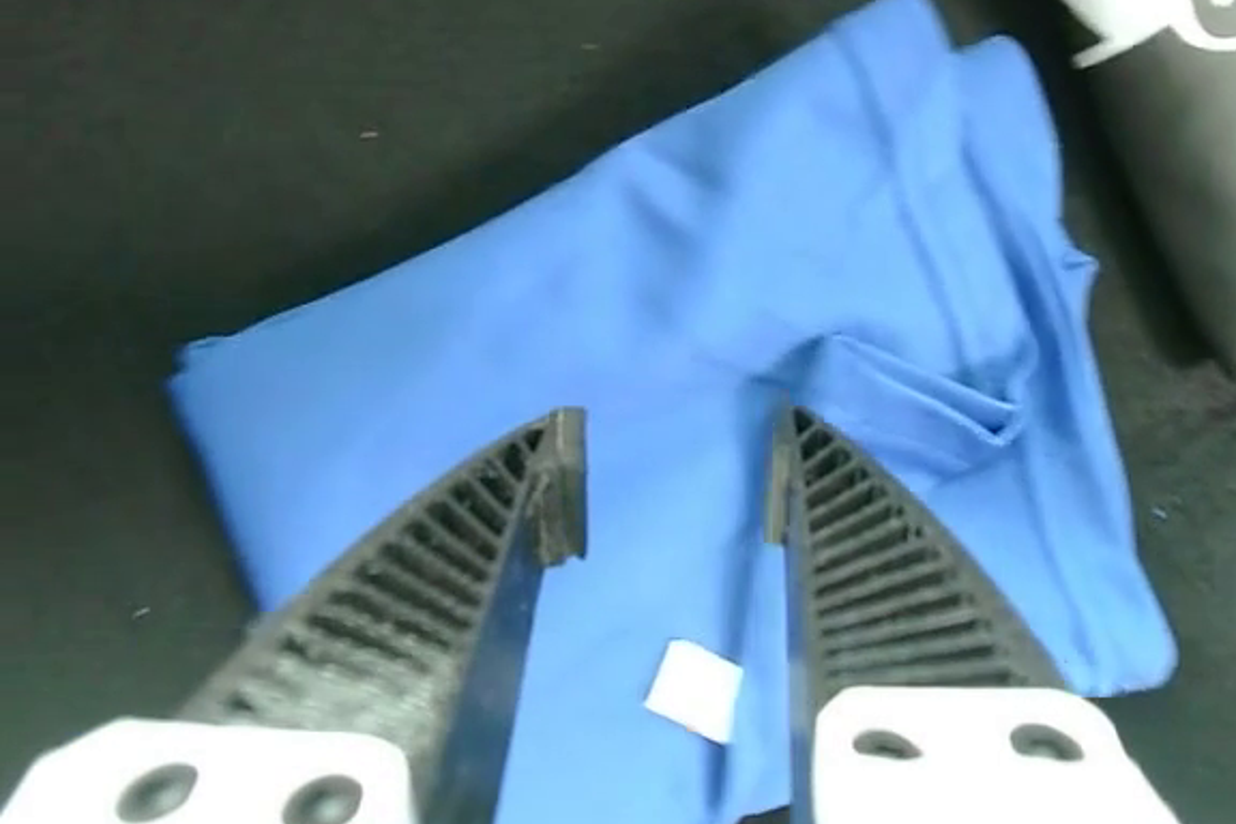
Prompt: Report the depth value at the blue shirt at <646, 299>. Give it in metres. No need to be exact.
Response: 0.24

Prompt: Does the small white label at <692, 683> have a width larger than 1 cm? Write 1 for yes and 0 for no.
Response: 1

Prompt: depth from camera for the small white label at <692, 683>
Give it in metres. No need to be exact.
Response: 0.23

